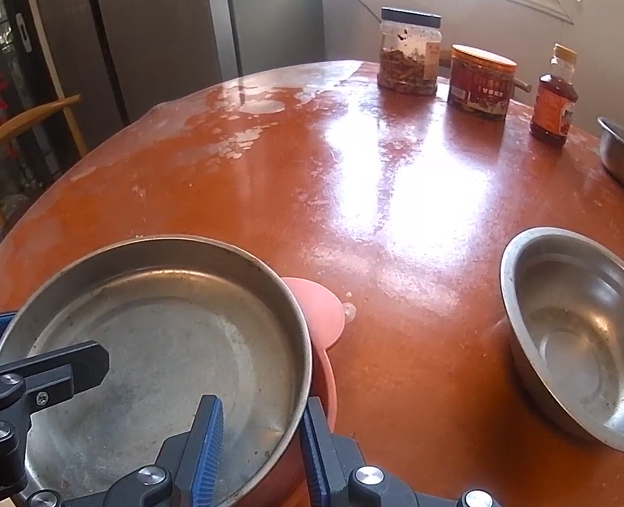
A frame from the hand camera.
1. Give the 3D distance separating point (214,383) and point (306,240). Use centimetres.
13.2
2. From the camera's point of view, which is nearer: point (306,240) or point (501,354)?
point (501,354)
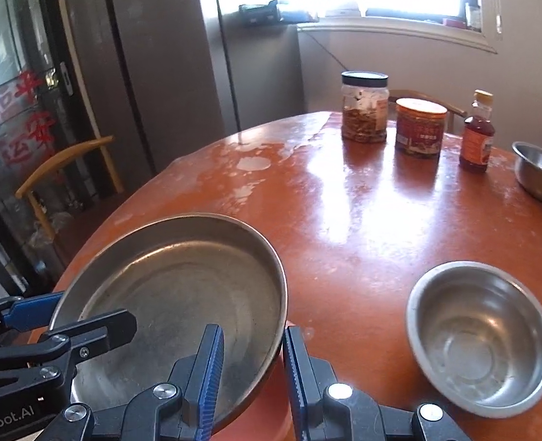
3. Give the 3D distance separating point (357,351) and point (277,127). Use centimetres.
57.9
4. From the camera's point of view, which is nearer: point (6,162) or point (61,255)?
point (61,255)
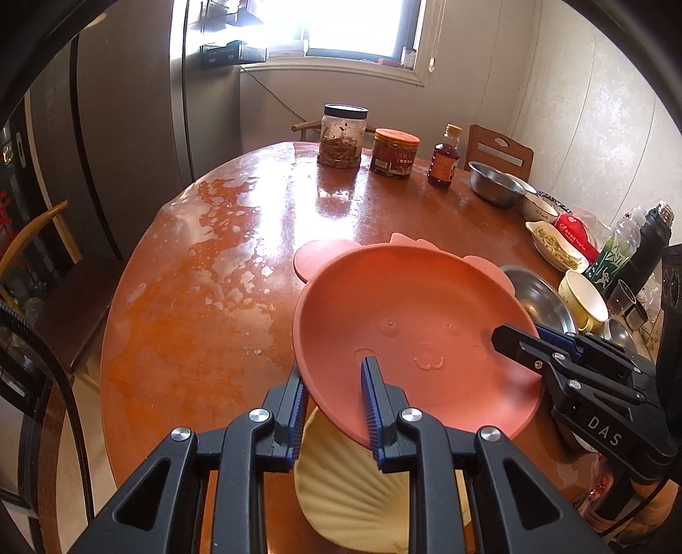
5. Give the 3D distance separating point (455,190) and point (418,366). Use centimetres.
55.4
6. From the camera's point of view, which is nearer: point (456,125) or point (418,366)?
point (418,366)
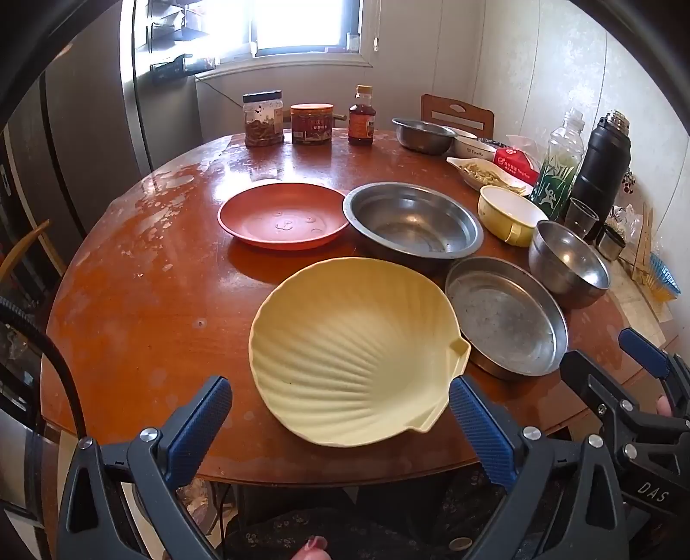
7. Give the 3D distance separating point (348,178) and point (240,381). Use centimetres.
35.8
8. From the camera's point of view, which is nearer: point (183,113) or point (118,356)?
point (118,356)
